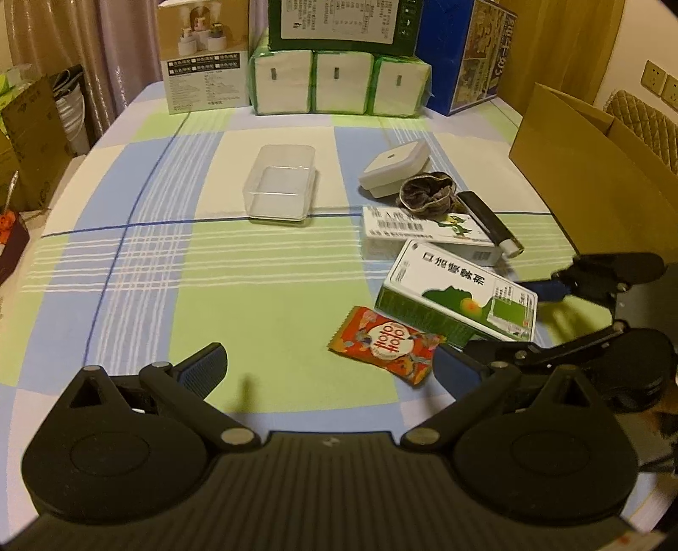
<question>what depth is the surface at (526, 497) at</question>
<answer>Depth: 3.6 cm.</answer>
<question>Depth to the surface at (443, 392), please.</question>
<answer>Somewhere near 18.8 cm.</answer>
<question>Is the checked tablecloth at pixel (254, 297) nearer the camera than the surface at (490, 54), or is it the reverse?</question>
<answer>the checked tablecloth at pixel (254, 297)</answer>
<question>What's the z-distance of the surface at (290, 29) from the camera?</question>
<answer>31.7 cm from the camera.</answer>
<question>From where this photo was taken, how far away is the surface at (176, 286)?</question>
<answer>Close to 22.6 cm.</answer>
<question>Give me the direct distance from the checked tablecloth at pixel (254, 297) to the surface at (238, 81).</question>
<answer>About 34.2 cm apart.</answer>
<question>Find the depth of the surface at (437, 135).</question>
<answer>41.2 cm, roughly.</answer>
